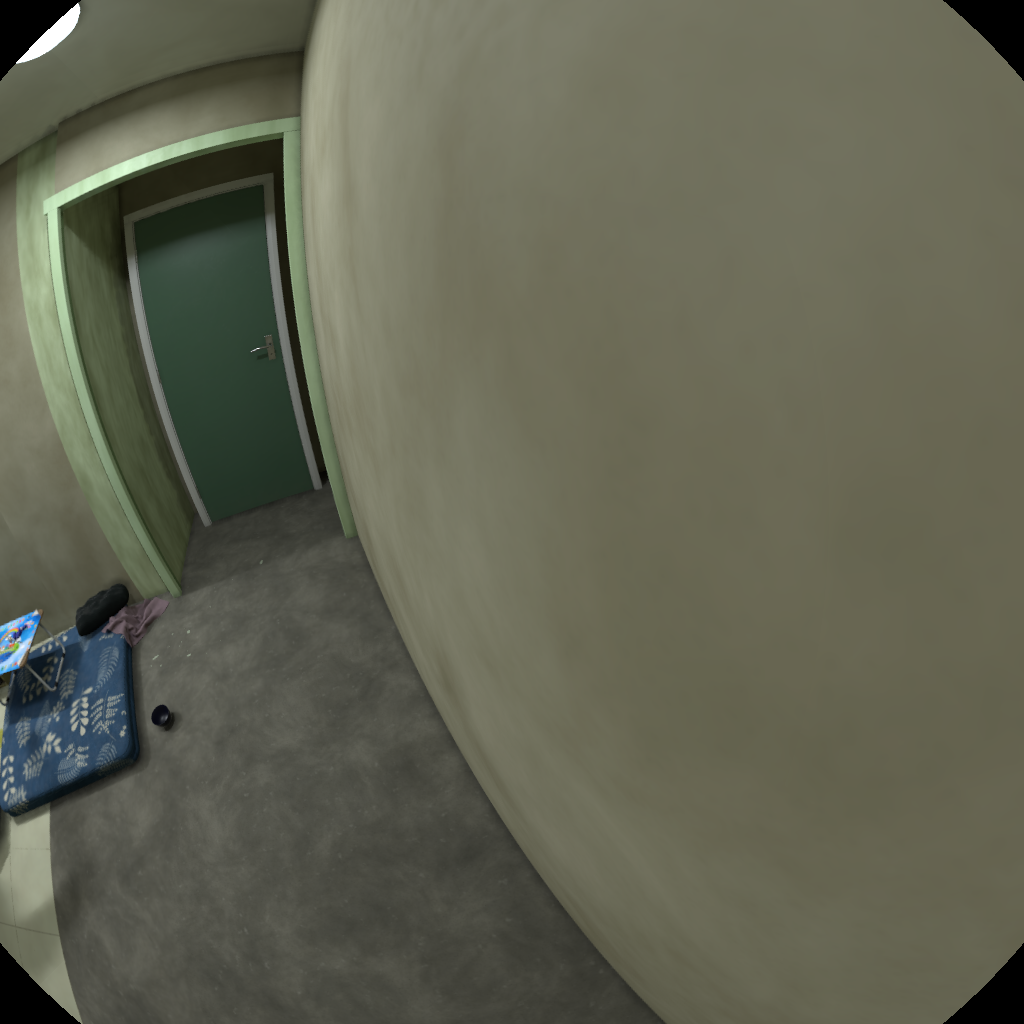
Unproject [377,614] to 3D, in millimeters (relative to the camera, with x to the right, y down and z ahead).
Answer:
(-591, 451, 1669)

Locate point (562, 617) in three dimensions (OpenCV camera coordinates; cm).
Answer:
(3.0, 6.3, 23.3)

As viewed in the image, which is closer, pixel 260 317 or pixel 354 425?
pixel 354 425

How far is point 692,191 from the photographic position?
0.263ft

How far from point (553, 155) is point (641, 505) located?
0.146 m

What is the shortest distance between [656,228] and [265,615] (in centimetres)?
202.5

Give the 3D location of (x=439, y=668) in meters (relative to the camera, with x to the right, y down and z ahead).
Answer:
(-0.158, 0.340, 0.823)

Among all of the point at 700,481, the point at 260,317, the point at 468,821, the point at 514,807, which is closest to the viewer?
the point at 700,481

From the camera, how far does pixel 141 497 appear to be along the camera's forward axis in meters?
1.477

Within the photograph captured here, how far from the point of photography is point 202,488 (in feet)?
6.767

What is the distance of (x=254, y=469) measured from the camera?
2219mm

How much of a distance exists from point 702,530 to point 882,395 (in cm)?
7.4

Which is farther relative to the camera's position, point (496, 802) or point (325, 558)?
point (325, 558)

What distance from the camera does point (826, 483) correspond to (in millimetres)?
80

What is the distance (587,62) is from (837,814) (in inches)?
11.31

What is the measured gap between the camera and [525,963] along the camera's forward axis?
0.589m

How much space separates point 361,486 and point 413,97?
1.016 meters

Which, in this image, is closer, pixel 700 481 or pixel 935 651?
pixel 935 651

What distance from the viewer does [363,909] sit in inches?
27.40

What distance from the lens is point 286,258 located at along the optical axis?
6.073ft

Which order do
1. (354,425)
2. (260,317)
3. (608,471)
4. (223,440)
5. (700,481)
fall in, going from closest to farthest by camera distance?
(700,481) → (608,471) → (354,425) → (260,317) → (223,440)

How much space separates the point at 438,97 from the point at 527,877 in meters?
1.479

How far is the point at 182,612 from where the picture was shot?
5.144 ft
